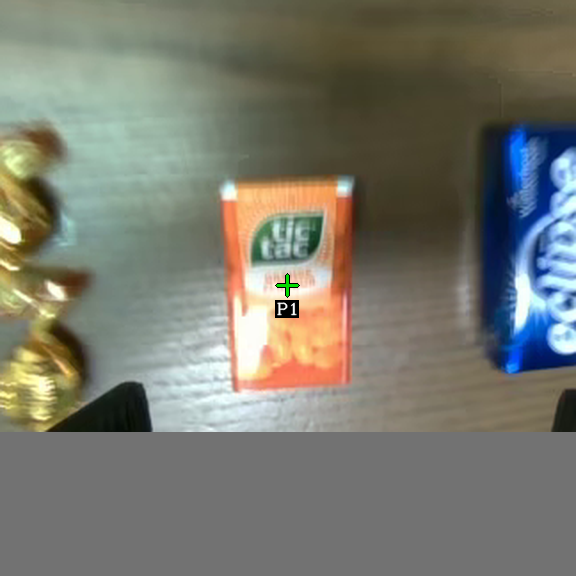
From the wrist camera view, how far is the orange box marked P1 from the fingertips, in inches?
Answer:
2.8
